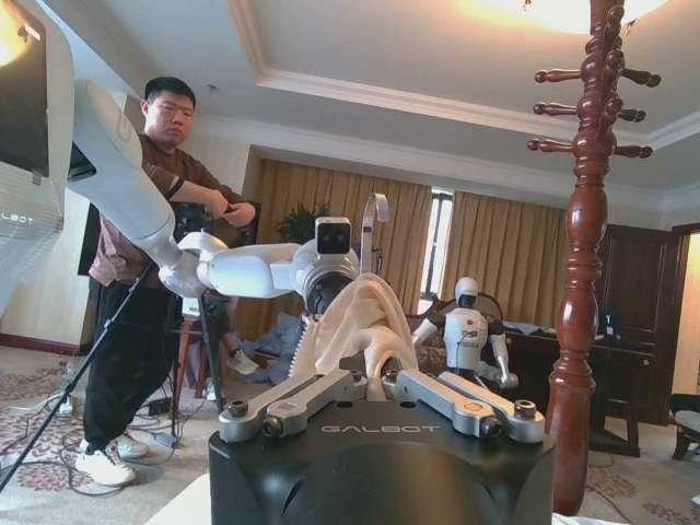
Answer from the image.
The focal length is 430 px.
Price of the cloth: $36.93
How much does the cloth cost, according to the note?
It costs $36.93.
Say the depth of the wooden coat stand located at (579, 273). Give it in centimeters. Use a full sentence.
The distance from the camera to the wooden coat stand located at (579, 273) is 92cm.
Need to know the nearer one: pixel (369, 117) or pixel (503, 235). Use a full sentence.
Of pixel (369, 117) and pixel (503, 235), the lower depth value goes to pixel (369, 117).
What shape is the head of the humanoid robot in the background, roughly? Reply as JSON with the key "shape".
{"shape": "rounded"}
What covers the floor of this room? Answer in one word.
Carpet
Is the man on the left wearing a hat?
No, he isn't.
